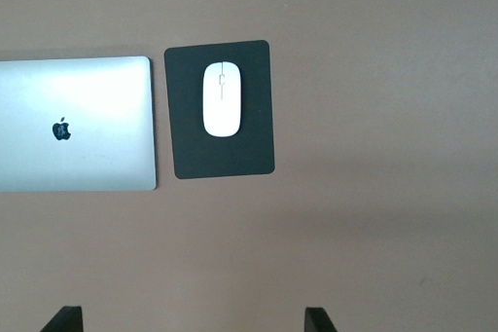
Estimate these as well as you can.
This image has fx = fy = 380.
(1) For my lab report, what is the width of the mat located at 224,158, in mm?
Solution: approx. 163 mm
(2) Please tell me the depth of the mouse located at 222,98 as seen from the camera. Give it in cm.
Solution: approx. 58.3 cm
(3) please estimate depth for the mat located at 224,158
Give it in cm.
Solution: approx. 61.6 cm
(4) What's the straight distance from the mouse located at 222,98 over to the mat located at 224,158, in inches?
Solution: approx. 3.8 in
